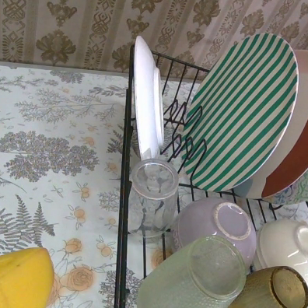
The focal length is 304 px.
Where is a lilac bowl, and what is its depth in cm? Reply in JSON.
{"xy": [213, 229], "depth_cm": 35.1}
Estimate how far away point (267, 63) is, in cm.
42.5
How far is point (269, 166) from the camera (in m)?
0.437
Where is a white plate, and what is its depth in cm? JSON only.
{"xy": [145, 93], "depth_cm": 35.8}
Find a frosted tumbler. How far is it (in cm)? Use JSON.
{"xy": [190, 284], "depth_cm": 24.8}
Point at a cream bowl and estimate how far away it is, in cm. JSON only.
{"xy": [295, 253], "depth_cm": 38.8}
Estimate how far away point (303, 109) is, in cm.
43.3
